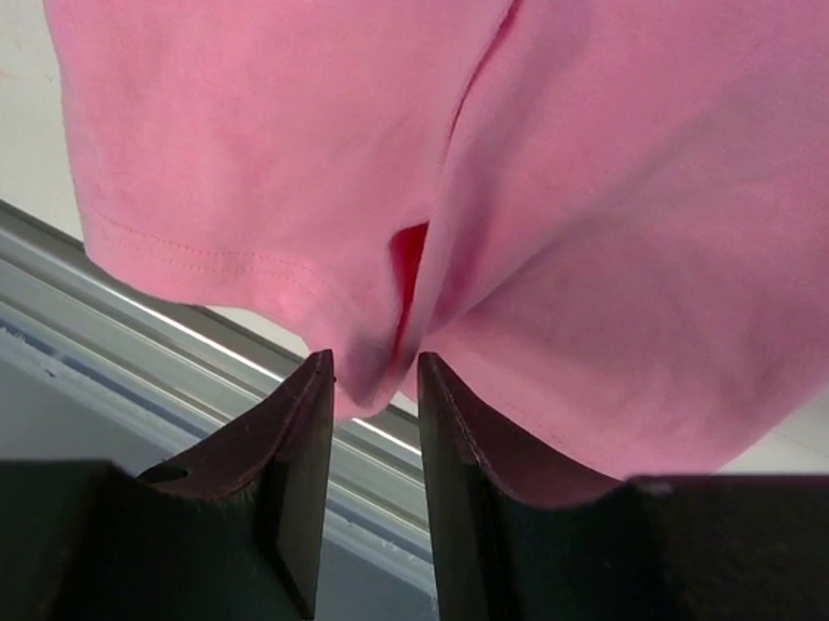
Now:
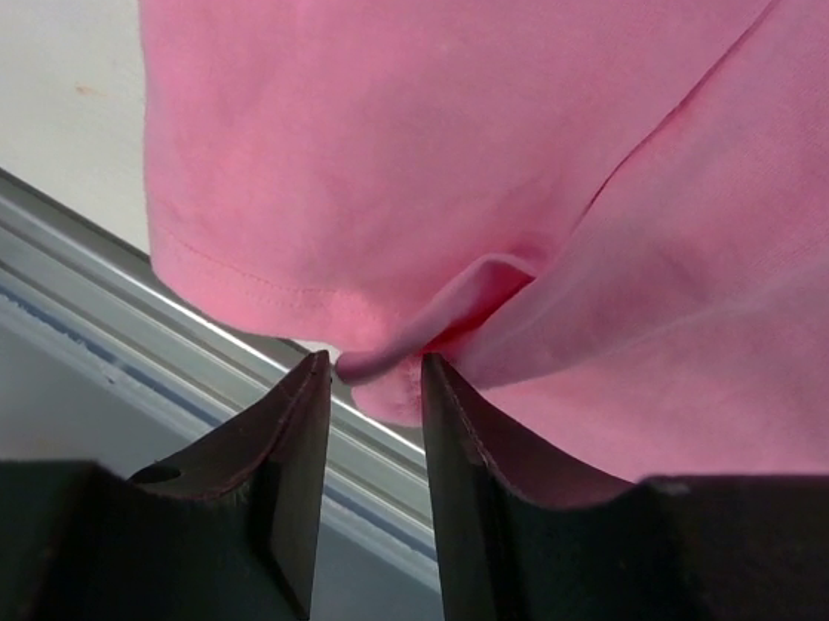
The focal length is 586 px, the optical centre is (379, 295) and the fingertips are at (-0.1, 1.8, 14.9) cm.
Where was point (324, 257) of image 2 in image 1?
[236, 216]
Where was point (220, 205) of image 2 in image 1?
[137, 177]
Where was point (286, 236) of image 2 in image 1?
[200, 200]
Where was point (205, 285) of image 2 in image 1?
[131, 258]
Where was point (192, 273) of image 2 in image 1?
[118, 248]
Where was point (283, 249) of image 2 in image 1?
[199, 213]
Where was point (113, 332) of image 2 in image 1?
[50, 323]
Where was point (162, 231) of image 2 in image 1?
[88, 211]
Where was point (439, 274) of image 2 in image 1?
[343, 223]
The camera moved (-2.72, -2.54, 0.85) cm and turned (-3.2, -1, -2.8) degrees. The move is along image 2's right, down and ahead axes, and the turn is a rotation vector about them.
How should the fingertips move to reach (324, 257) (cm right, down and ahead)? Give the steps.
In image 1: (236, 216)
Lens distortion: small
With the camera's turn undone = (236, 216) rotated by (3.2, 1, 2.8) degrees = (250, 176)
Disparity in y = 176 - 257 = -81 px
Pixels from centre = 176 - 295 = -119 px
Depth = (focal length * move down - pixels from centre * move ahead) / disparity = (586 * (-2.54) - (-119) * 0.85) / (-81) = (-1488.44 - (-101.15)) / (-81) = -1387.29 / (-81) = 17.1 cm
Right of the camera = (x - centre x) * depth / focal length = (324 - 379) * 17.1 / 586 = -1.6 cm
Down from the camera = (y - centre y) * depth / focal length = (257 - 295) * 17.1 / 586 = -1.1 cm
Offset = (right, down, depth) - fingertips = (-1.6, -1.1, 17.1) - (-0.1, 1.8, 14.9) = (-1.5, -2.9, 2.2) cm
Between the fingers? no
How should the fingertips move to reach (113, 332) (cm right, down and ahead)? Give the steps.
In image 1: (50, 323)
Lens distortion: small
With the camera's turn undone = (50, 323) rotated by (3.2, 1, 2.8) degrees = (63, 274)
Disparity in y = 274 - 332 = -58 px
Pixels from centre = 274 - 295 = -21 px
Depth = (focal length * move down - pixels from centre * move ahead) / disparity = (586 * (-2.54) - (-21) * 0.85) / (-58) = (-1488.44 - (-17.85)) / (-58) = -1470.59 / (-58) = 25.4 cm
Right of the camera = (x - centre x) * depth / focal length = (113 - 379) * 25.4 / 586 = -11.5 cm
Down from the camera = (y - centre y) * depth / focal length = (332 - 295) * 25.4 / 586 = 1.6 cm
Offset = (right, down, depth) - fingertips = (-11.5, 1.6, 25.4) - (-0.1, 1.8, 14.9) = (-11.4, -0.2, 10.5) cm
Between the fingers? no
